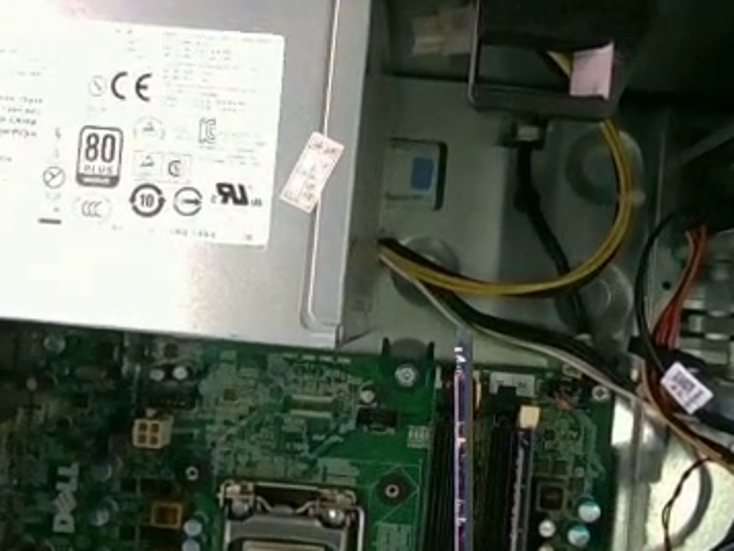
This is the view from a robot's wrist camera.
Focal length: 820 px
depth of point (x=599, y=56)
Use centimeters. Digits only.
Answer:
16.5
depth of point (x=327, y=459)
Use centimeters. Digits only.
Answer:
30.2
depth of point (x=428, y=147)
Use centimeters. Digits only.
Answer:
31.6
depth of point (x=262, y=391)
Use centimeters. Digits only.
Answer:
30.5
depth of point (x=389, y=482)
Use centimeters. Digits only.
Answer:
30.0
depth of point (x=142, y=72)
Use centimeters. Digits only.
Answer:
16.7
